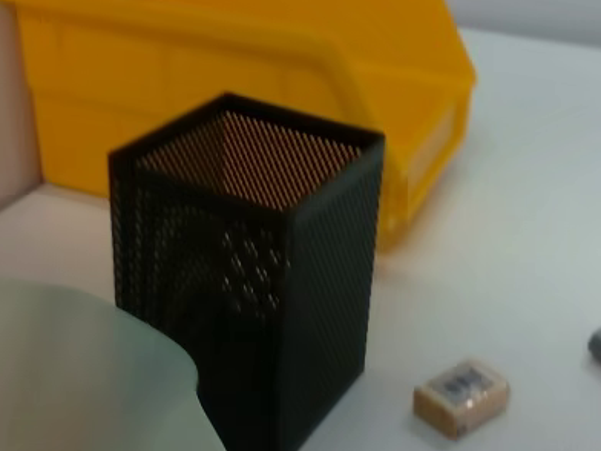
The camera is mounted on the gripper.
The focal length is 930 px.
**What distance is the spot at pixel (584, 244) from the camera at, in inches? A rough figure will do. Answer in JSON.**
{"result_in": 19}

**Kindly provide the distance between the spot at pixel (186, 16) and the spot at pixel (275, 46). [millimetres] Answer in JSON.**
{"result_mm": 46}

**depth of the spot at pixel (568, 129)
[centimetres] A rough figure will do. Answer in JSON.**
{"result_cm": 61}

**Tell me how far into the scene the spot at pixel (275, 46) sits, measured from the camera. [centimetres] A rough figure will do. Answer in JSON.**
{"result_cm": 41}

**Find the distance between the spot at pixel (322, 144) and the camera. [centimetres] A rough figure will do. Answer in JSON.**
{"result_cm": 35}

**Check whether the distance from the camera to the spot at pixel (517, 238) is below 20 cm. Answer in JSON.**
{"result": false}

